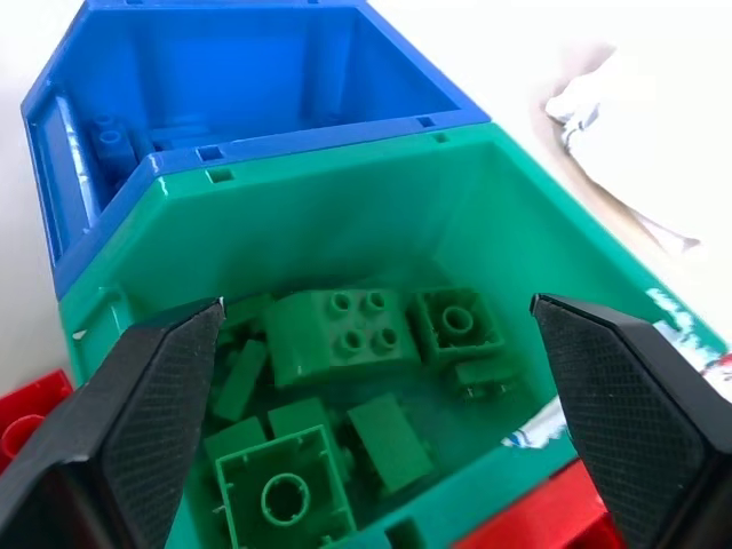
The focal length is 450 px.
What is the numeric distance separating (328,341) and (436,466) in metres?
0.06

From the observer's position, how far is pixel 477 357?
19.6 cm

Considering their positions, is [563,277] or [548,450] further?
[563,277]

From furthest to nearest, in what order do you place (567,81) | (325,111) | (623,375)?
(567,81) > (325,111) > (623,375)

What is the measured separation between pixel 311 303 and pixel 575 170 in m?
0.28

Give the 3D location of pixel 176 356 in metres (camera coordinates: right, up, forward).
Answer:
(-0.030, -0.013, 0.073)

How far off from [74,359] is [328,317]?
0.274 feet

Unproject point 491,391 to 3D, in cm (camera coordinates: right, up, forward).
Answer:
(5.7, -5.1, 19.6)

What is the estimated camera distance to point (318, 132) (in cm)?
16.2

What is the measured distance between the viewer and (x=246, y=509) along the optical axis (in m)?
0.13

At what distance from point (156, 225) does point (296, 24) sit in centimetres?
15.4

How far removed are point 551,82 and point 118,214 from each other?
0.44 m

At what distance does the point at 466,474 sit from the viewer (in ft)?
0.37

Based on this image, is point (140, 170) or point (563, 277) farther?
point (563, 277)

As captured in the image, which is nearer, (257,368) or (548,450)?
(548,450)

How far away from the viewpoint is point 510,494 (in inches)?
4.35

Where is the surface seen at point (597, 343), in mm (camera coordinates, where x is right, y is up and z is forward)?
(40, -12, 76)

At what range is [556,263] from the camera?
0.19 meters

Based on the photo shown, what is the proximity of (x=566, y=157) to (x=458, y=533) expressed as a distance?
13.37 inches

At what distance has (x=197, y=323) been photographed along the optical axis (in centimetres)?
8.3

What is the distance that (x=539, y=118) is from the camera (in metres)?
0.40

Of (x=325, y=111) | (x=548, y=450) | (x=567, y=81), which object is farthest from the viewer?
(x=567, y=81)

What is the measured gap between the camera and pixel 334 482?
13.5 centimetres
